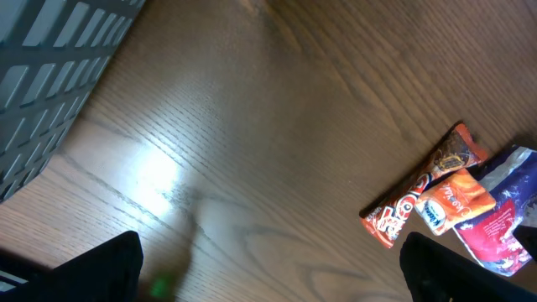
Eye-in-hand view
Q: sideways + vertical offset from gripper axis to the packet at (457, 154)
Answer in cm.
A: right 22.5, then down 7.4
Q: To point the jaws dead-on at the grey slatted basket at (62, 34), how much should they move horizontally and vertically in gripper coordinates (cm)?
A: left 10.4, then up 6.5
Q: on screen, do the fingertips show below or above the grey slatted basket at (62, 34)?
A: below
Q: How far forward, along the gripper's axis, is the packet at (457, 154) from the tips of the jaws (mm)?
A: 219
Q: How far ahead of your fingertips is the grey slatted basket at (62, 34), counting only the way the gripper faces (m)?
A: 0.077
